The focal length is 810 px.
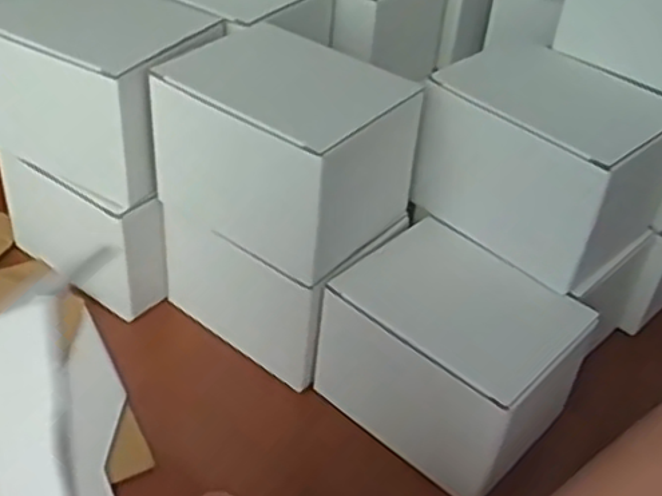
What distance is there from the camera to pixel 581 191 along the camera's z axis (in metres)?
0.394

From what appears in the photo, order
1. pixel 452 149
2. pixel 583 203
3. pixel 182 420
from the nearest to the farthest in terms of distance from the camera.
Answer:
1. pixel 583 203
2. pixel 452 149
3. pixel 182 420

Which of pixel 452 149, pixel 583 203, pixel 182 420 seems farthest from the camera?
pixel 182 420

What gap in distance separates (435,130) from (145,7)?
0.194m

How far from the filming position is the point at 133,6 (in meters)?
0.491

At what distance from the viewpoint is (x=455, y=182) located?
451 mm

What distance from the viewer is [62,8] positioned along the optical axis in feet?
1.609

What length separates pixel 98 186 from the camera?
45.4 centimetres

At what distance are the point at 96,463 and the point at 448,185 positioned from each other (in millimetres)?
239

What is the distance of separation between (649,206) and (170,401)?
0.313 m

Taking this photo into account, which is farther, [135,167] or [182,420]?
[182,420]

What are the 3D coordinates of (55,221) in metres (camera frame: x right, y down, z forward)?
(-0.168, -0.016, 0.495)

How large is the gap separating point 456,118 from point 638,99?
0.336 ft

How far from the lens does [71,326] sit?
0.474 metres

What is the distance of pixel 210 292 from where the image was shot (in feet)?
1.578

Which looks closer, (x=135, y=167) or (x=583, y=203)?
(x=583, y=203)

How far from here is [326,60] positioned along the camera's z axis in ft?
1.458

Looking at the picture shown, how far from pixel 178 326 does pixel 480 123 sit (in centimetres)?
22.5

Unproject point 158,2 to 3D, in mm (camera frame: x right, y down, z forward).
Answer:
(-105, -149, 489)

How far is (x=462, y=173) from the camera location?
445mm

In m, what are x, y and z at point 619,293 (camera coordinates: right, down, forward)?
(0.184, 0.029, 0.511)

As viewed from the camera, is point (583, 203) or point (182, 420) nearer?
point (583, 203)
